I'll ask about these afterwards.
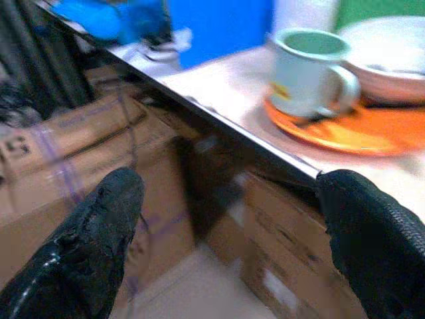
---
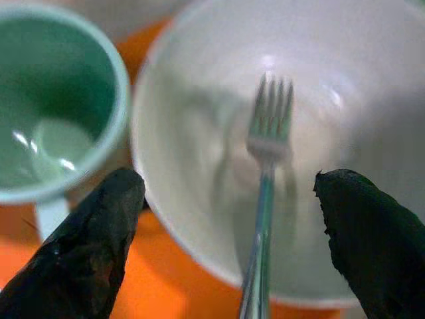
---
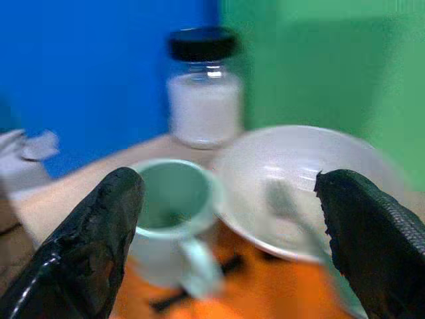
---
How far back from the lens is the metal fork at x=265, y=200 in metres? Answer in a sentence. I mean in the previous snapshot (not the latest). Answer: I'd estimate 0.151 metres.
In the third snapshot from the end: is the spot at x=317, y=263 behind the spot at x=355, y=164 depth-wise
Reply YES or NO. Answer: YES.
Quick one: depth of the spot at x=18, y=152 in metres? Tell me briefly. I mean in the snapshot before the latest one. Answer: Looks like 0.178 metres.
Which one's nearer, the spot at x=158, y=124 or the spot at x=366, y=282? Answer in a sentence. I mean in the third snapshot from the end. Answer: The nearer one is the spot at x=366, y=282.
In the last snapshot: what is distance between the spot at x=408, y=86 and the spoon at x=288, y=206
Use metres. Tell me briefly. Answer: Close to 0.171 metres.
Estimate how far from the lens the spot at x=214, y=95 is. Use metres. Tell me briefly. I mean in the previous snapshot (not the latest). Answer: Depth: 0.178 metres.
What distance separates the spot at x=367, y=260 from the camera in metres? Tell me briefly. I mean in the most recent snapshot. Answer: Close to 0.072 metres.
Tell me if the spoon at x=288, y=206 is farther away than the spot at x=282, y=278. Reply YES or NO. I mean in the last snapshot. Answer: YES.
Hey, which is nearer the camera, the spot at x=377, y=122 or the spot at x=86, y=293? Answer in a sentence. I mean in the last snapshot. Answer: That's the spot at x=86, y=293.
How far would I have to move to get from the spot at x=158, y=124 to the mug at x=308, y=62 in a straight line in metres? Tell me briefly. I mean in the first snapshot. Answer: 0.493 metres or so.
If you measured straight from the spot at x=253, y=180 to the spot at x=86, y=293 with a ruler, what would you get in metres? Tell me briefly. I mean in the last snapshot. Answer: Looks like 0.242 metres.
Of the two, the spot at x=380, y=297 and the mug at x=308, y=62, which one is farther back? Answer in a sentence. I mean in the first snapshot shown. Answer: The mug at x=308, y=62 is further.
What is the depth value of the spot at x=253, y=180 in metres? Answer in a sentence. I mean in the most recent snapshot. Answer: The camera is 0.293 metres from the spot at x=253, y=180.
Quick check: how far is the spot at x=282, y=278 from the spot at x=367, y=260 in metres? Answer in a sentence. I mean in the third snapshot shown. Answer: It's about 0.169 metres.
